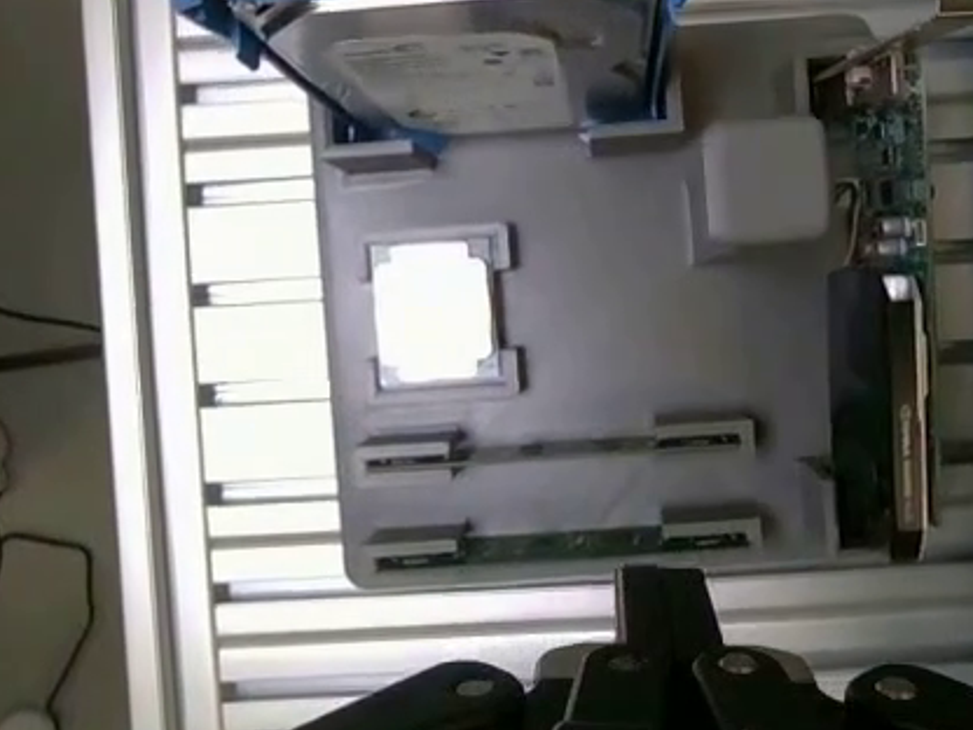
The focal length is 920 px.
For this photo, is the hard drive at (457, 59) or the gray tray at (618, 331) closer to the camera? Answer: hard drive
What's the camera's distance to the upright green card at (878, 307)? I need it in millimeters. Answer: 284
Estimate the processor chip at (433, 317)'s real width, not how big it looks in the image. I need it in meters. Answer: 0.044
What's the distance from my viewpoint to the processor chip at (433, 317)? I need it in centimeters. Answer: 34.2
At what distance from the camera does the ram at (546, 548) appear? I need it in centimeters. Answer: 35.2
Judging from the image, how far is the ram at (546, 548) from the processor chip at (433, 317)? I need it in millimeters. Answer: 98
